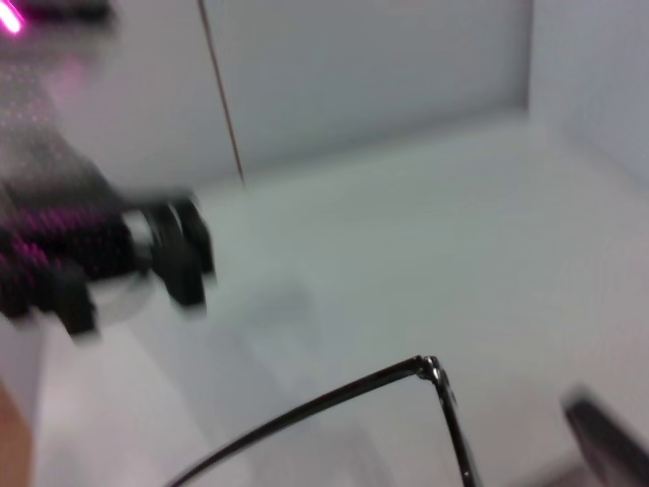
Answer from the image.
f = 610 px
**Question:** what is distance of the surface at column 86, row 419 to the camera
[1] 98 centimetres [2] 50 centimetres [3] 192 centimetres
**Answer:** [2] 50 centimetres

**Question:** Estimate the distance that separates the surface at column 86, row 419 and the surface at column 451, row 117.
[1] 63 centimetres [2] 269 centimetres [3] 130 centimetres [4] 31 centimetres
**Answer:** [1] 63 centimetres

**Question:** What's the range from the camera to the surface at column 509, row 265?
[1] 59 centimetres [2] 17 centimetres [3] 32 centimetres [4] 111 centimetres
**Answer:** [1] 59 centimetres

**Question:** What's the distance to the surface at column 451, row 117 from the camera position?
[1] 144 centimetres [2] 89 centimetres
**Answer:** [2] 89 centimetres

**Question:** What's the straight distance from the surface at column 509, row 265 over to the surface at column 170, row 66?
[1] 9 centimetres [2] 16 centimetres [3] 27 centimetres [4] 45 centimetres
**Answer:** [4] 45 centimetres

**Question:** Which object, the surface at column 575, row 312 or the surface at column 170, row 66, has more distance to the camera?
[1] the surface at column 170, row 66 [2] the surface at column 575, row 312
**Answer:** [1] the surface at column 170, row 66

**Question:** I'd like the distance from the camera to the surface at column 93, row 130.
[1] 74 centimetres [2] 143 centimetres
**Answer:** [1] 74 centimetres

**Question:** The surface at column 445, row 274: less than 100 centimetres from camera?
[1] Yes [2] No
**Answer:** [1] Yes

